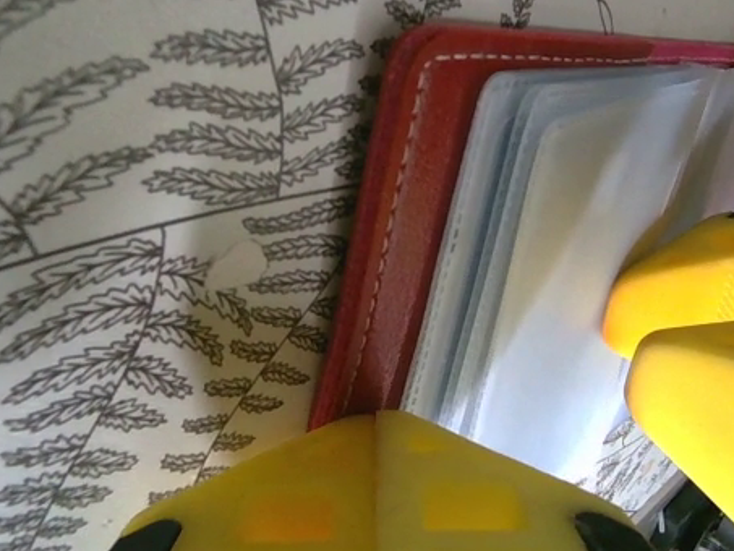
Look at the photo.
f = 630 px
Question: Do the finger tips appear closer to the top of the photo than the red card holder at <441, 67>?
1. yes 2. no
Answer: 2

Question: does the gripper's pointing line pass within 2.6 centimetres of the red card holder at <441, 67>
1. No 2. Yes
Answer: 1

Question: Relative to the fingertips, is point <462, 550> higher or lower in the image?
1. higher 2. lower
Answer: 2

